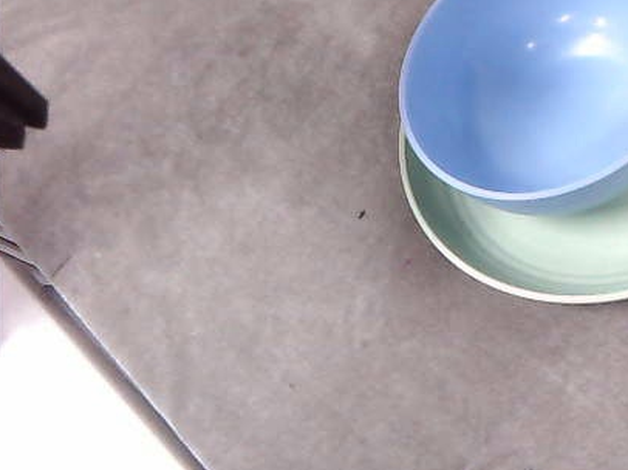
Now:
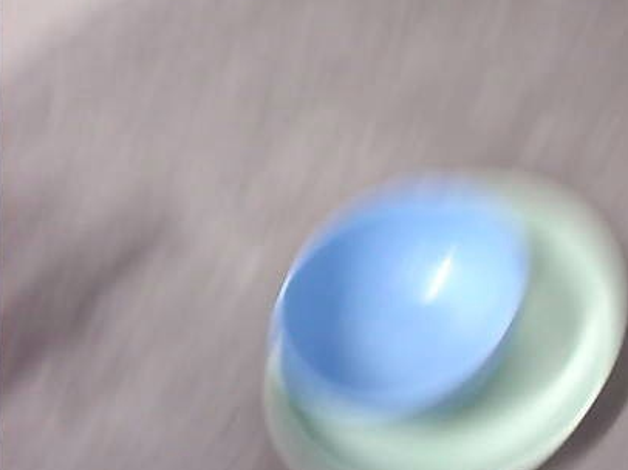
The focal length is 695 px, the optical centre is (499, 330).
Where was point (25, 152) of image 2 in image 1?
out of view
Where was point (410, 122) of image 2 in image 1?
out of view
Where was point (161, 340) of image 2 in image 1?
[283, 126]
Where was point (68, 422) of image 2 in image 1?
[200, 215]
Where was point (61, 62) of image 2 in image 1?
out of view
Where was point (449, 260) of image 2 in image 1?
[608, 15]
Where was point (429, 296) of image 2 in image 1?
[581, 64]
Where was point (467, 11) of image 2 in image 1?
out of view
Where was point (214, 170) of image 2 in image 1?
out of view
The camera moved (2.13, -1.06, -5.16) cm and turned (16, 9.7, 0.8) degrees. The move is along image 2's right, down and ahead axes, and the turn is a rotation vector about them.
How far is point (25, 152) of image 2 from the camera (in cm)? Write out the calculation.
Same point in image 1: out of view, so can't triangulate
Depth by eye ~ 59.0 cm
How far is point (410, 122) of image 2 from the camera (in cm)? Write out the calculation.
Same point in image 1: out of view, so can't triangulate
Depth by eye ~ 53.2 cm
